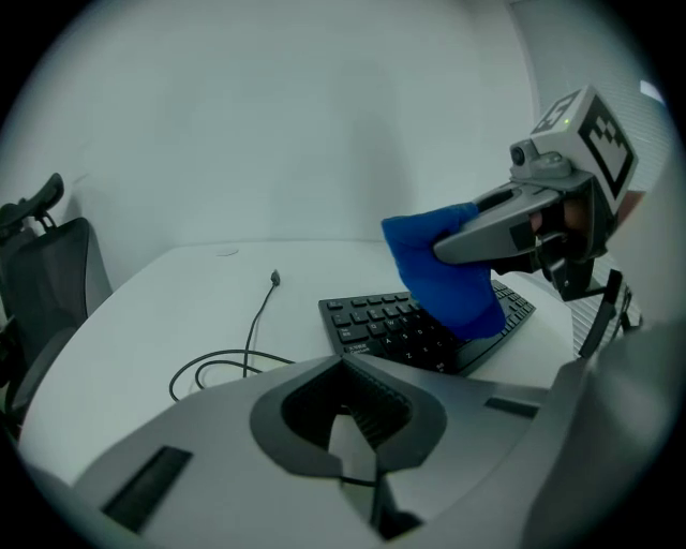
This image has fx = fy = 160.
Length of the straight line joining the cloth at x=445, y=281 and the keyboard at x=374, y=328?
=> About 0.073 m.
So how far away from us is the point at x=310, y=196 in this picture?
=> It's about 0.419 m away.
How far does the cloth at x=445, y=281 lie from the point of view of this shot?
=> The cloth at x=445, y=281 sits about 0.122 m away.
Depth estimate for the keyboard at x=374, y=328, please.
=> About 0.138 m.
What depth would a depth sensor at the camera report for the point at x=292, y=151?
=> Looks like 0.353 m.
